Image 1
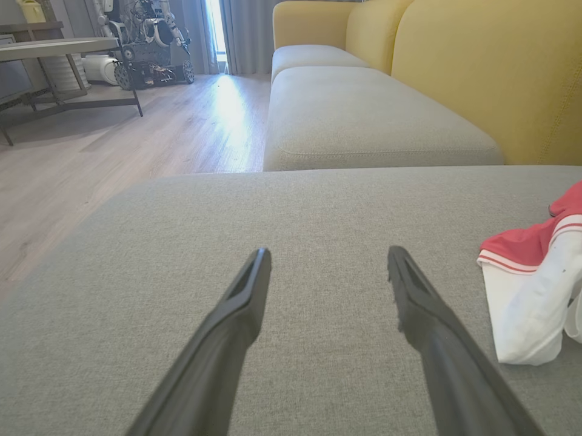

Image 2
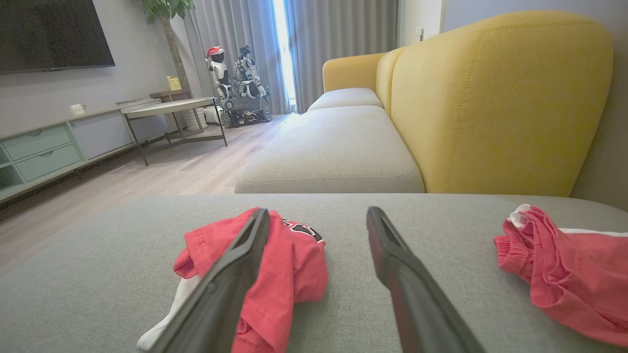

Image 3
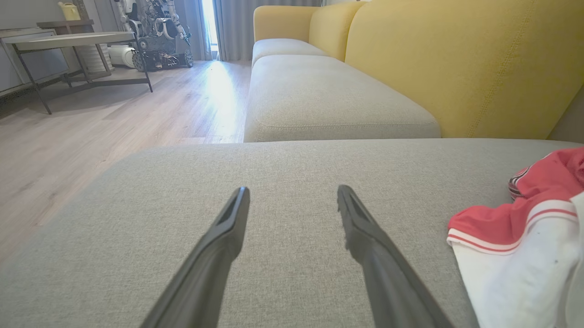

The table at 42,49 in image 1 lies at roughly 1.67 m from the camera.
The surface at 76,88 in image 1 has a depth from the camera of 2.76 m.
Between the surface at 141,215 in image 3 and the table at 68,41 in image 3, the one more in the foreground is the surface at 141,215 in image 3.
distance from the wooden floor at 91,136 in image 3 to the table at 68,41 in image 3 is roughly 0.78 m
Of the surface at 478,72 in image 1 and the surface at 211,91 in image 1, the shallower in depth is the surface at 478,72 in image 1.
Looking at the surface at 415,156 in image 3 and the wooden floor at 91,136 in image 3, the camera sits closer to the surface at 415,156 in image 3.
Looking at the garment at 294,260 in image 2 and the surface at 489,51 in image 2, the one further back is the surface at 489,51 in image 2.
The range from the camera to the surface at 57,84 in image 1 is 2.64 m.
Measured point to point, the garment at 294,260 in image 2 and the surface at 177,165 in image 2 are 2.19 m apart.
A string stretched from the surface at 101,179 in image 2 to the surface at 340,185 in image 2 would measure 2.28 m.
